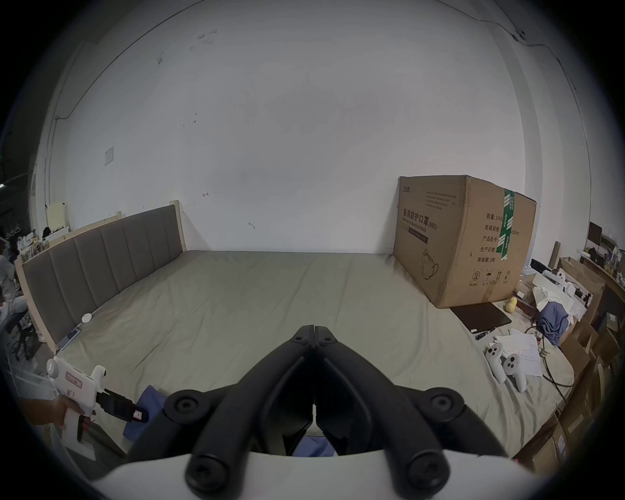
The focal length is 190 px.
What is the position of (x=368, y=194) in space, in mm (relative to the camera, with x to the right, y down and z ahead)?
(340, -336, 1052)

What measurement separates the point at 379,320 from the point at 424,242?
0.441m

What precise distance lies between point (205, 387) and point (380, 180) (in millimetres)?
1222

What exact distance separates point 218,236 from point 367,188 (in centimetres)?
103.6

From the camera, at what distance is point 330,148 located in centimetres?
97.4

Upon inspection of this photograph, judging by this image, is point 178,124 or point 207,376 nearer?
point 207,376

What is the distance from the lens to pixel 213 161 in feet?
3.356

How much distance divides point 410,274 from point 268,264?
0.766 m

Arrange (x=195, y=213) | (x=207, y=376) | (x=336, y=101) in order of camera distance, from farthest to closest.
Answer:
(x=195, y=213) → (x=336, y=101) → (x=207, y=376)

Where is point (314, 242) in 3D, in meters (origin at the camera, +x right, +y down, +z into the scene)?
(0.016, -0.049, 1.175)

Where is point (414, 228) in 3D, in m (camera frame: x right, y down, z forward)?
(0.521, -0.112, 0.848)

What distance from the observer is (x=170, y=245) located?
3.424 feet

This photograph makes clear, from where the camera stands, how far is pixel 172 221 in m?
1.059

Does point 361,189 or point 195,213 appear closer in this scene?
point 361,189

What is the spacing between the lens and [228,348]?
1.434 feet

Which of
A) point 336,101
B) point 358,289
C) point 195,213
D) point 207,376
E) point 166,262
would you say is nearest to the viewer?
point 207,376

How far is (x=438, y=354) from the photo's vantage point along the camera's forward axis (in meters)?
0.387

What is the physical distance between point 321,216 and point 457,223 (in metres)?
0.763

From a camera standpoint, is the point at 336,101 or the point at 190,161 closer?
the point at 336,101

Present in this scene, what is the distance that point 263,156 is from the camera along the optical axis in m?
1.007

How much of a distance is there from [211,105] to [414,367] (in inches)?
65.93

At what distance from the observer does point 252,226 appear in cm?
116.2

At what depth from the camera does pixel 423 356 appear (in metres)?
0.396
